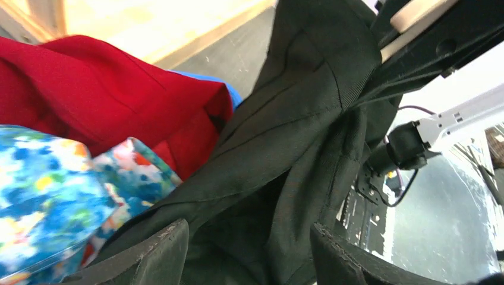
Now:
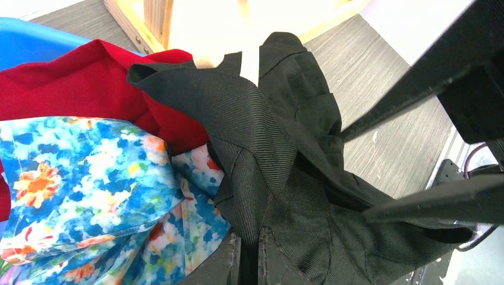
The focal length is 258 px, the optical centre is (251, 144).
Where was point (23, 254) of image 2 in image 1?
out of view
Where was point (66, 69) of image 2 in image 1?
out of view
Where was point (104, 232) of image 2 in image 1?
[12, 270]
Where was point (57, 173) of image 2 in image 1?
out of view
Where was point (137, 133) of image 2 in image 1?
[41, 138]
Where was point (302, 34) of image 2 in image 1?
[222, 24]
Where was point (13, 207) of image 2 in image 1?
out of view
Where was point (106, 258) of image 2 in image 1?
out of view
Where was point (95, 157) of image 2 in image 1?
out of view
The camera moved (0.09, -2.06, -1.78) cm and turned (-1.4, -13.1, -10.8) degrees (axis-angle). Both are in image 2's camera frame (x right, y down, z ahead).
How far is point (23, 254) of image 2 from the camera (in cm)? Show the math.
Match in image 1: out of view, so can't triangulate
Depth by eye ≈ 18.4 cm
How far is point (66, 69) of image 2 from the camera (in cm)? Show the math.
Match in image 1: out of view, so can't triangulate
Depth by eye ≈ 24.3 cm
